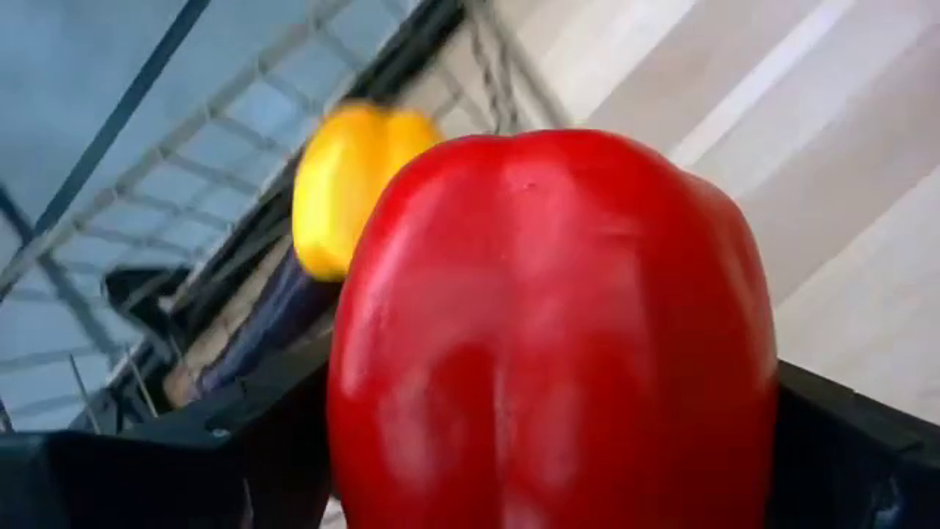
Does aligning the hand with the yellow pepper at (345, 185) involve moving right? no
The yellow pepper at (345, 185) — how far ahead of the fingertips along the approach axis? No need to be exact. 0.10 m.
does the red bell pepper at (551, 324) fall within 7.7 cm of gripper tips yes
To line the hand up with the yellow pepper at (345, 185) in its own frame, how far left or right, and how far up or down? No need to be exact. Left: 0.06 m, then up: 0.02 m.
